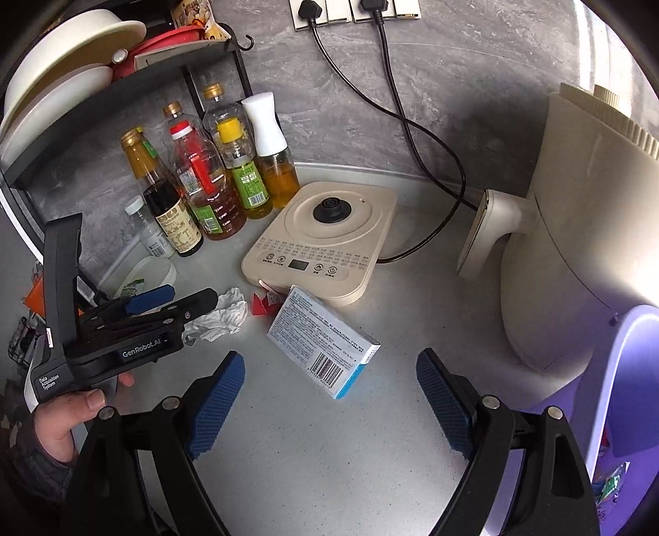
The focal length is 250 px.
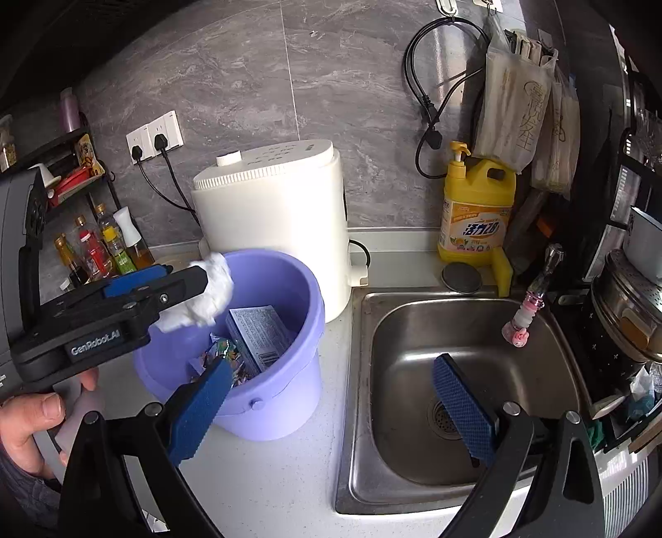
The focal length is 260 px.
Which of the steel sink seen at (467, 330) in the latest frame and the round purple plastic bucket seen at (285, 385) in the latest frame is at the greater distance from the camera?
The steel sink.
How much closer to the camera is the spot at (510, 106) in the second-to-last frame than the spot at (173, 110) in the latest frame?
16.9 cm.
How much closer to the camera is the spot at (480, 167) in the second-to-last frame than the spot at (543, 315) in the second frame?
5.3 cm.
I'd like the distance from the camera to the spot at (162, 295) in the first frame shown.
22.3 cm.
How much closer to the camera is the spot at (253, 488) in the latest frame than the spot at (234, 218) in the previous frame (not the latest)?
18.5 cm.
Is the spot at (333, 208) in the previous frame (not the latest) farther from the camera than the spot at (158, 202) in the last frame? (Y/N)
N.
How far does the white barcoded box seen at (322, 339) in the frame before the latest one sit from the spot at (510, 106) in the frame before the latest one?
35.6 cm.
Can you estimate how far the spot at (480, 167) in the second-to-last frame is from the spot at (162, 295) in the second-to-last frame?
43.1 cm.
